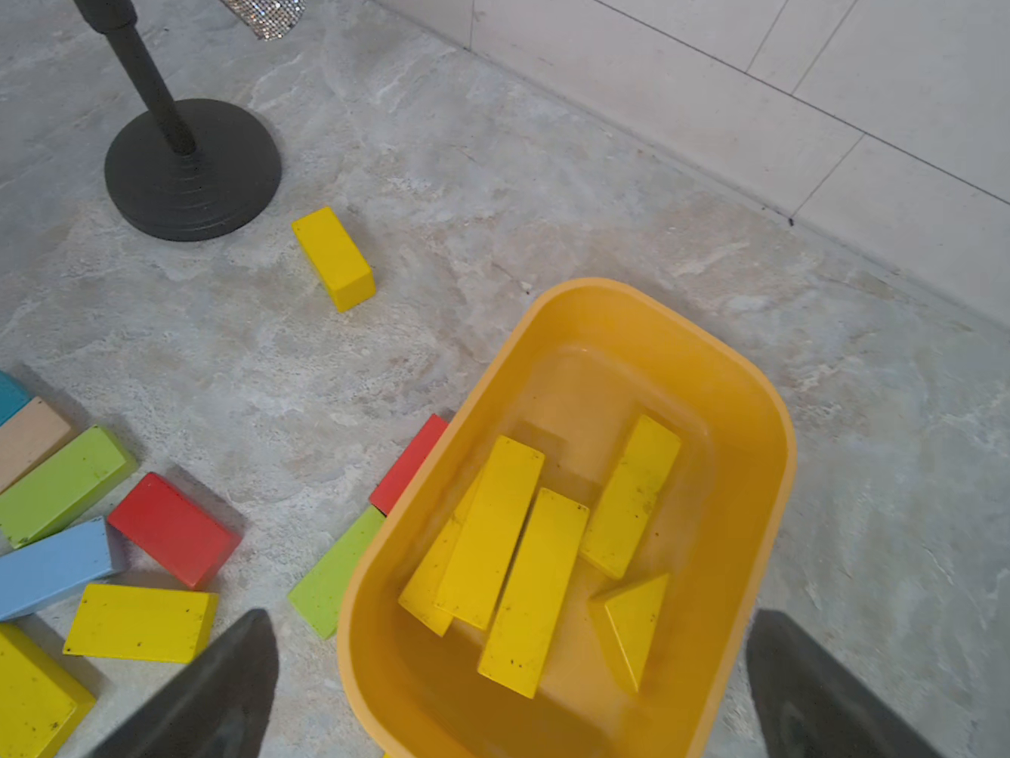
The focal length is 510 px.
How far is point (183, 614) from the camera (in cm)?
25.9
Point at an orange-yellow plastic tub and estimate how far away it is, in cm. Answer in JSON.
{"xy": [604, 357], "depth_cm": 35.1}
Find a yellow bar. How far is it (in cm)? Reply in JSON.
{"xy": [630, 493], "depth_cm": 30.4}
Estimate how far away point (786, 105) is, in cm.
38.6
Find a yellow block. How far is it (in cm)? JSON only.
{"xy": [519, 641], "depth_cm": 25.4}
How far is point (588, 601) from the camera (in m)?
0.289
